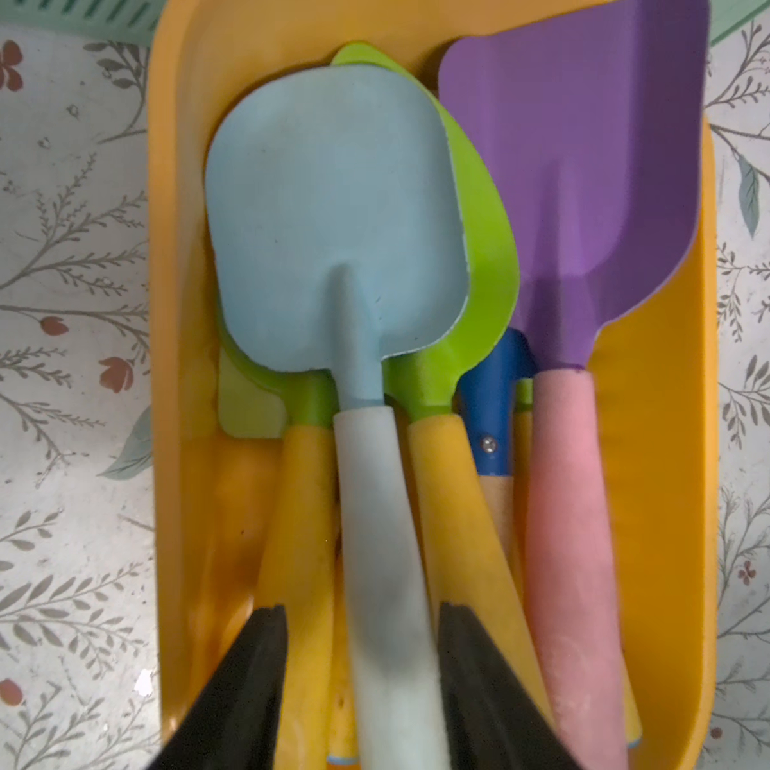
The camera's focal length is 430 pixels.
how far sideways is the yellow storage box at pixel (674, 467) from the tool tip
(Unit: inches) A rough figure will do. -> right: 4 in
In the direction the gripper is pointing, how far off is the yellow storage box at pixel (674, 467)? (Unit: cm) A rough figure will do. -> 5 cm
